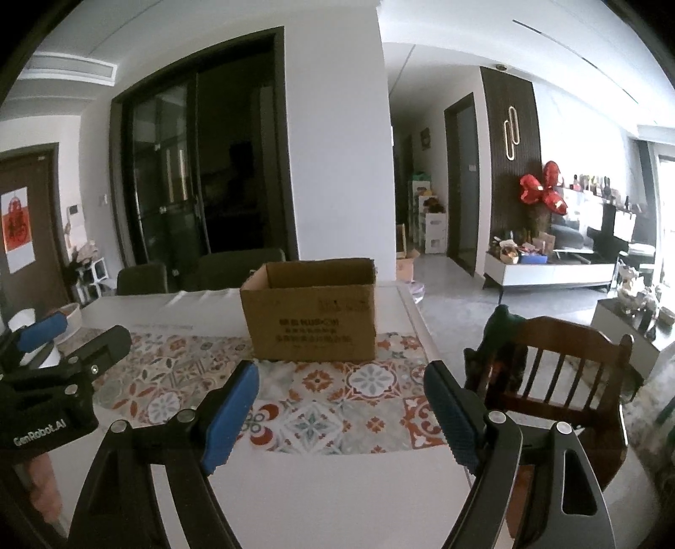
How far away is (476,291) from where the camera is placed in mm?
2389

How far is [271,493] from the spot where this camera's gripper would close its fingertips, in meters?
0.245

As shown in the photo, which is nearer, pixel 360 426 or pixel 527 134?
pixel 360 426

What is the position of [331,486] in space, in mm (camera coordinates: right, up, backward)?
(-12, -231, -245)

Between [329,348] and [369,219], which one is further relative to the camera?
[369,219]

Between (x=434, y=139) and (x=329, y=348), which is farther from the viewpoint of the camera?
(x=434, y=139)

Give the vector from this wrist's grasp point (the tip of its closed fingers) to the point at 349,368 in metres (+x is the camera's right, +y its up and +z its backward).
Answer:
(0.013, -0.102, -0.322)

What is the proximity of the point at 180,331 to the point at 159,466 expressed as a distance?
0.417 metres

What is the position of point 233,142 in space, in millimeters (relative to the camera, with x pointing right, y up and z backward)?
(-743, 1020, -1465)

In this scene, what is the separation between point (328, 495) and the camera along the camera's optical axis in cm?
23.4

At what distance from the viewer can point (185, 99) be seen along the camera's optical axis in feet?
4.063

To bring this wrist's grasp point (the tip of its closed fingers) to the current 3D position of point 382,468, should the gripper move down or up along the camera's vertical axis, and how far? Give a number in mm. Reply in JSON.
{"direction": "down", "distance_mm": 182}

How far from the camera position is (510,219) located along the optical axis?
7.017 feet

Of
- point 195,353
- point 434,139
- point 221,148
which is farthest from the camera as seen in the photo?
point 434,139

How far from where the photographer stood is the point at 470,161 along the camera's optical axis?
252.3 cm

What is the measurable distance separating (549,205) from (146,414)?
286.8cm

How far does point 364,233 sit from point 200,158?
1.272m

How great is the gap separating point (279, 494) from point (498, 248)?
2457 mm

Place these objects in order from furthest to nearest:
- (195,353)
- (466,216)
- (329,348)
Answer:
(466,216) > (195,353) > (329,348)

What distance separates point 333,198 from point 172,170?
4.090 feet

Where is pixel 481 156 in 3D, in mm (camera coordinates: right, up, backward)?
(1412, 1353, -2104)

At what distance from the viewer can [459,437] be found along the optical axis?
0.253ft

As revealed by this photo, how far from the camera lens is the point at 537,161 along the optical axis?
6.049ft

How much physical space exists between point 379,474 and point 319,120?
1572mm

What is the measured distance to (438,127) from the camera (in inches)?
120.41

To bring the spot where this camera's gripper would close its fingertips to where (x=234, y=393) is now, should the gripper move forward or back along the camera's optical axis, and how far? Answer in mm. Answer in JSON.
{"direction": "back", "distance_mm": 37}

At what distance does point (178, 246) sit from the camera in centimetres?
170.5
